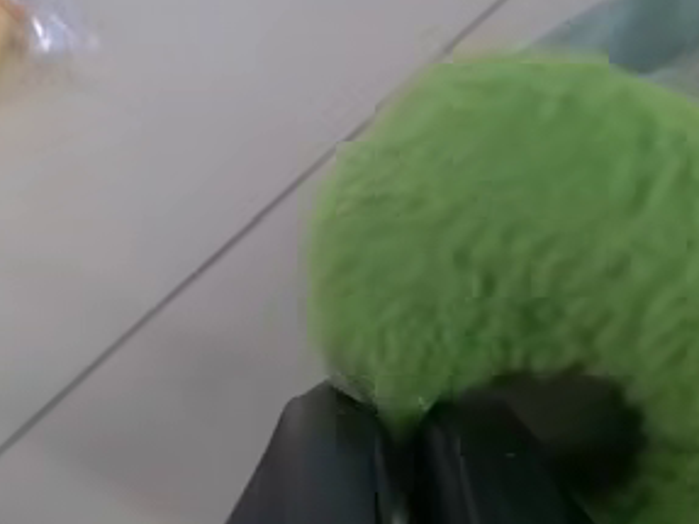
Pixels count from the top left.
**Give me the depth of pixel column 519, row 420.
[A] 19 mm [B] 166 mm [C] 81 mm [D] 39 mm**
C

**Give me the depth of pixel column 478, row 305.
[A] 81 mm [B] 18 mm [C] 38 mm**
A

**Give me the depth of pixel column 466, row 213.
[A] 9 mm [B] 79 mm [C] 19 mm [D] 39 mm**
B

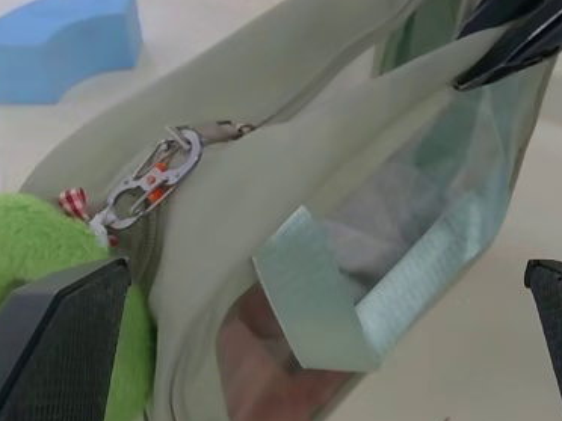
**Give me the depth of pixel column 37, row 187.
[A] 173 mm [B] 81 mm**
A

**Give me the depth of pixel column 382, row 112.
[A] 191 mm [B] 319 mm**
A

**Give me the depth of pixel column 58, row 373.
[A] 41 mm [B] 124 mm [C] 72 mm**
C

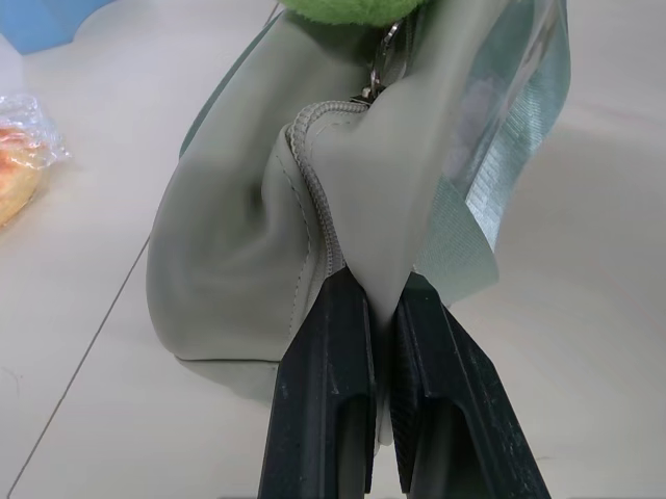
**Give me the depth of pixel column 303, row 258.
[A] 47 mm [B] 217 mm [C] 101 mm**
C

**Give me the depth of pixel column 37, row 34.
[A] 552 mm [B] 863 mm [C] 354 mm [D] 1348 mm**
C

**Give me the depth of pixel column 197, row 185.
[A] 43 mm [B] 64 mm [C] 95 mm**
C

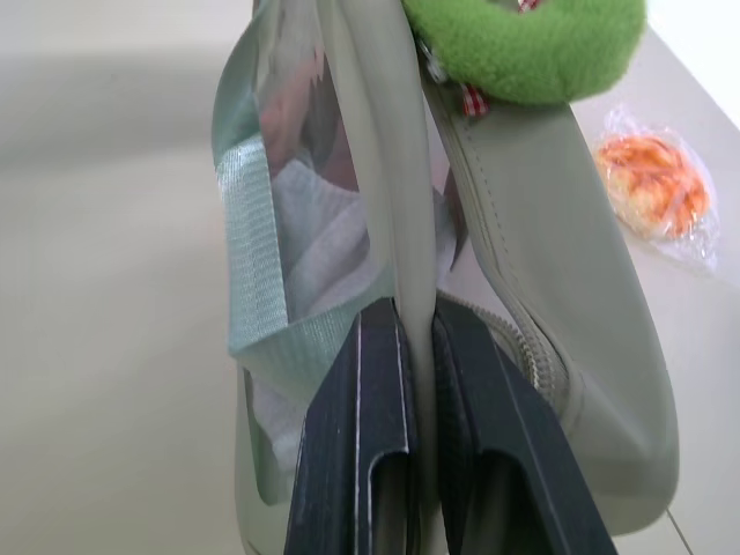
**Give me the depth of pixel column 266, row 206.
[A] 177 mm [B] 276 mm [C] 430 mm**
A

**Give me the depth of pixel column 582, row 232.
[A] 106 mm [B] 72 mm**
A

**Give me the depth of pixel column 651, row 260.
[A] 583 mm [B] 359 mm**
B

